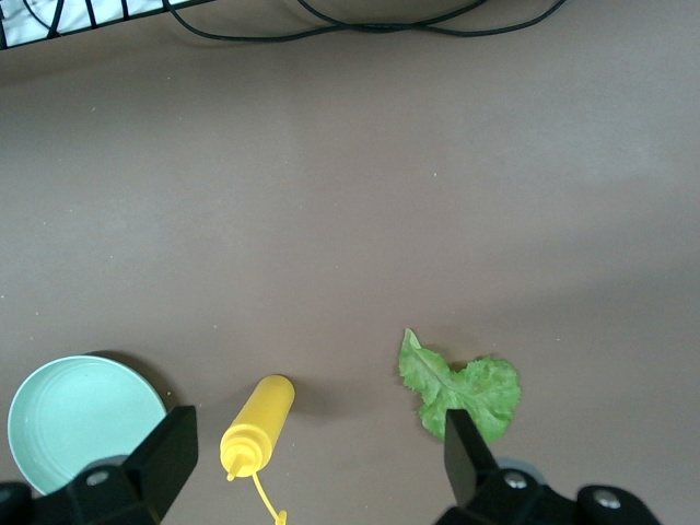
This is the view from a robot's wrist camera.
* **distance camera to the spot at pixel (x=101, y=500):** 0.098 m
* **Distance (the spot at pixel (x=113, y=417), the spot at pixel (x=101, y=500)):** 0.515 m
* **Euclidean the spot at pixel (x=348, y=125)–the spot at pixel (x=417, y=498):** 0.467 m
* **the spot at pixel (x=398, y=314) distance from the spot at pixel (x=473, y=236):** 0.127 m
* **the spot at pixel (x=655, y=363) distance from viewpoint:** 0.505 m
* **the spot at pixel (x=348, y=125) depth from viewpoint:** 0.485 m
